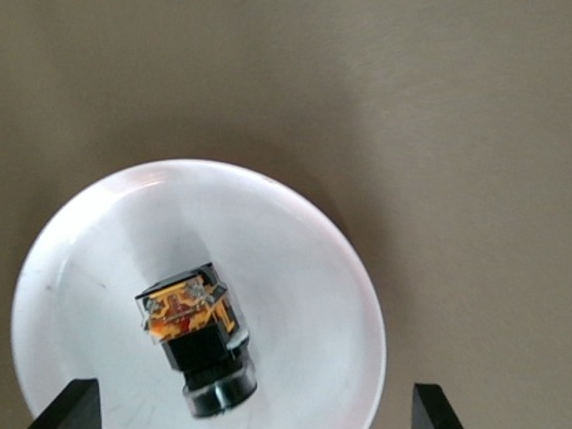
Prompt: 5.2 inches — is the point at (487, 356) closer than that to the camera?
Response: no

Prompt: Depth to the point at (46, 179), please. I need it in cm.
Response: Around 27.0 centimeters.

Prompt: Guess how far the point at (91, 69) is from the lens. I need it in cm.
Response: Estimated at 25.8 centimeters.

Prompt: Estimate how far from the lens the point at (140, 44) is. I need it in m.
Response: 0.254 meters or so.

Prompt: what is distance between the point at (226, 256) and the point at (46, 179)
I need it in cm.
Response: About 10.0 centimeters, straight-line.

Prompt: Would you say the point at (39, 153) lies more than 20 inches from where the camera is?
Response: no

